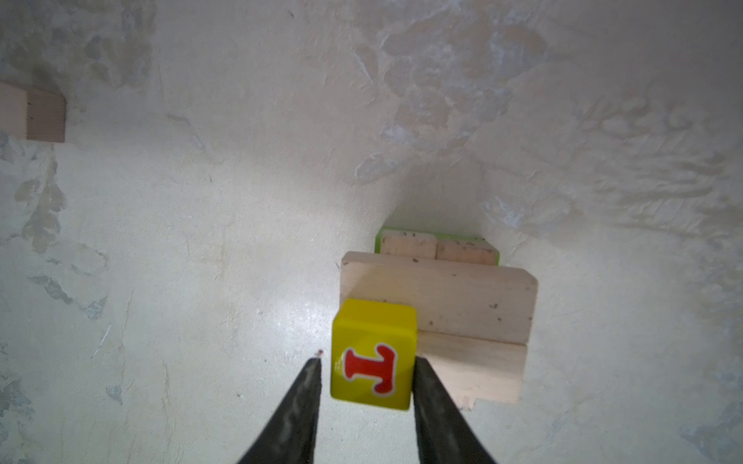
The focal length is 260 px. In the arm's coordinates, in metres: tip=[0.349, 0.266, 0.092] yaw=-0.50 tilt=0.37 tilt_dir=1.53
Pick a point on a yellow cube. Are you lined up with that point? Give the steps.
Yellow cube: at (375, 329)
Where the gripper would land: (364, 377)
Offset right in the image ≈ 0.005 m
Offset up in the image ≈ 0.019 m
Image right, in the arm's axes = (cos(yaw), sin(yaw)) = (cos(-0.50), sin(-0.50)) = (0.878, -0.479)
Image up, in the arm's axes = (-sin(yaw), cos(yaw)) = (0.479, 0.878)
Move = offset right * image right + offset up * image up = 0.005 * (0.878, -0.479) + 0.019 * (0.479, 0.878) = (0.013, 0.014) m
Goal = tip + move = (0.349, 0.266) + (0.013, 0.014) = (0.362, 0.280) m
Distance to move = sqrt(0.013^2 + 0.014^2) = 0.019 m
Lined up (within 0.02 m)? 0.019 < 0.02, so yes
